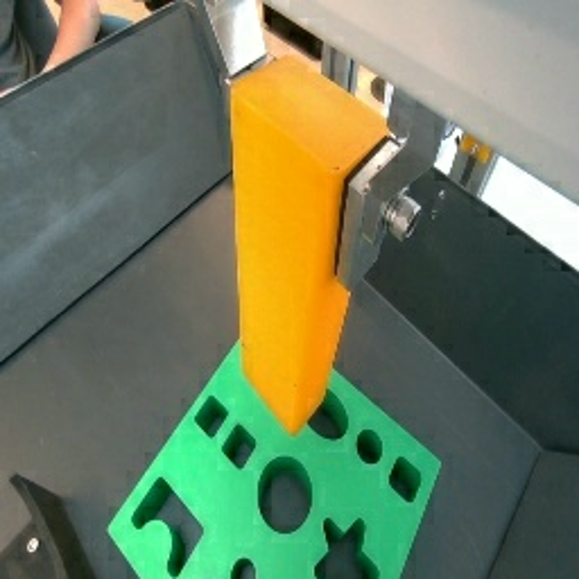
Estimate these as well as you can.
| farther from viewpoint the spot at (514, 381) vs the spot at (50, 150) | the spot at (50, 150) |
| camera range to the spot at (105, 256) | 509 mm |
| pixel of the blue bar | not in this picture |
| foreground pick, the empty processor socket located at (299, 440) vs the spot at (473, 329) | no empty processor socket in this image |
